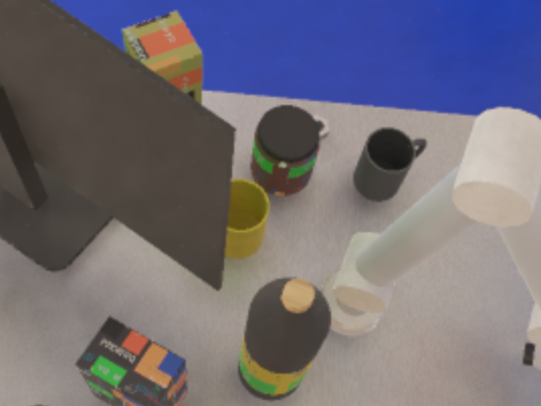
delta depth the jar located at (285, 150) vs the bottle located at (281, 336)?
A) 0.377 metres B) 0.551 metres C) 0.258 metres
Answer:
C)
delta depth the spot at pixel (269, 394) vs the spot at pixel (537, 182)?
A) 0.341 metres B) 0.707 metres C) 0.165 metres
Answer:
A)
delta depth the spot at pixel (336, 156) vs the spot at pixel (223, 386)?
A) 0.092 metres B) 0.031 metres C) 0.160 metres D) 0.053 metres
Answer:
C)
Need depth of the spot at pixel (249, 196) from the camera.
A) 0.519 metres B) 1.080 metres
Answer:
B)
How far back from the lens is the spot at pixel (97, 219)?
A) 0.565 metres B) 1.094 metres
Answer:
B)
Can you tell how far the spot at pixel (485, 3) is from the camera?
A) 1.509 metres B) 1.051 metres
Answer:
A)
